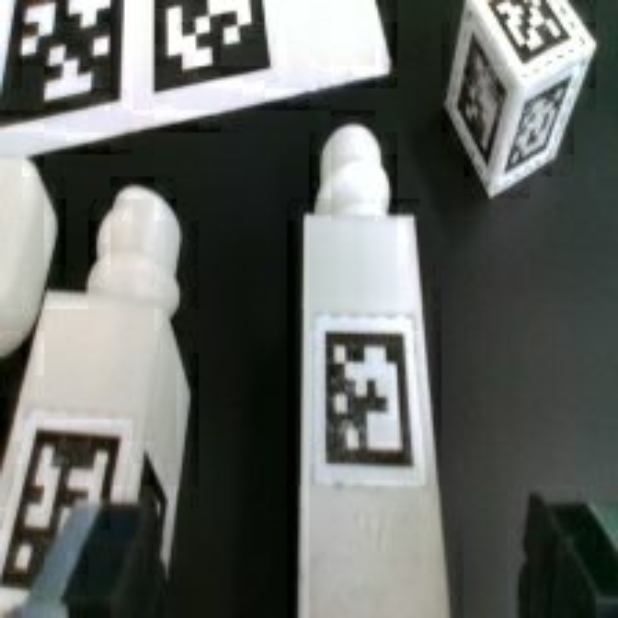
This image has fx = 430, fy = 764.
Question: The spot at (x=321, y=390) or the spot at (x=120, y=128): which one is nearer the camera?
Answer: spot at (x=321, y=390)

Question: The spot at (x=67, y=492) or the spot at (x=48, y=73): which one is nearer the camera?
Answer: spot at (x=67, y=492)

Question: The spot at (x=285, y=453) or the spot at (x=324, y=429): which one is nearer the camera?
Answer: spot at (x=324, y=429)

